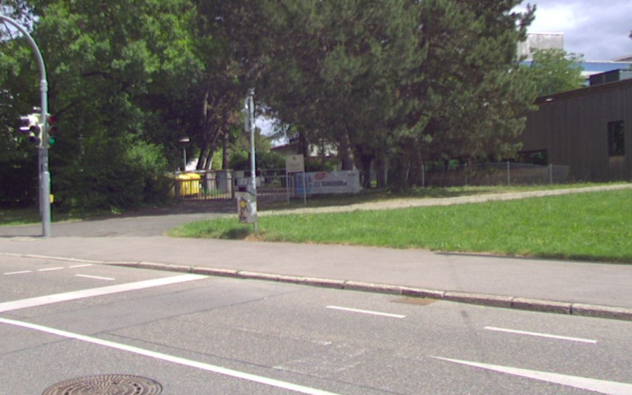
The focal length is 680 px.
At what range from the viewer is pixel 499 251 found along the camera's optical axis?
40.0ft

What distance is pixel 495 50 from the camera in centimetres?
2619

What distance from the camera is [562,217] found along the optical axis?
16.3 m

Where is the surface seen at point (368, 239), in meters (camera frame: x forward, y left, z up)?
(14.20, -1.04, -0.83)

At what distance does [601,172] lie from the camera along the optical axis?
34892mm

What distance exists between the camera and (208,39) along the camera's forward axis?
2440 centimetres

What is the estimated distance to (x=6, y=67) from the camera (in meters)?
22.7

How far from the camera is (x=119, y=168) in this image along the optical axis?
28.3 metres

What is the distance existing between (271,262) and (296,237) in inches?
111

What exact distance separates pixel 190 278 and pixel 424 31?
2136cm

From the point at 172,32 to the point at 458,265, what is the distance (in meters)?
17.0

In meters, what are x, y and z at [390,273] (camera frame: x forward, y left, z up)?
(10.58, -1.09, -1.11)

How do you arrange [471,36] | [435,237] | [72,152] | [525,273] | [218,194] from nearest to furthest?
[525,273] → [435,237] → [471,36] → [72,152] → [218,194]

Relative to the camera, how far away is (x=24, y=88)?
2726cm

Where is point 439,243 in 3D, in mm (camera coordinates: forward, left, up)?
(13157, -2259, -820)

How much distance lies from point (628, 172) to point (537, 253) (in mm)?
23996

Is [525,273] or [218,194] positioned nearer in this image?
[525,273]

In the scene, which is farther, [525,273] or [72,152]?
[72,152]

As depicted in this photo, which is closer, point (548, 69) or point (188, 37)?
point (188, 37)

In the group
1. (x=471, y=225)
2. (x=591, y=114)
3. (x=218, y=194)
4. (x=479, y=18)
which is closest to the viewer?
(x=471, y=225)

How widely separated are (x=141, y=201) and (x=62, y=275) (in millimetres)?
18889

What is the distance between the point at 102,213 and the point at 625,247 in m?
21.1

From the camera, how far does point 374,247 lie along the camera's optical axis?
1354 centimetres
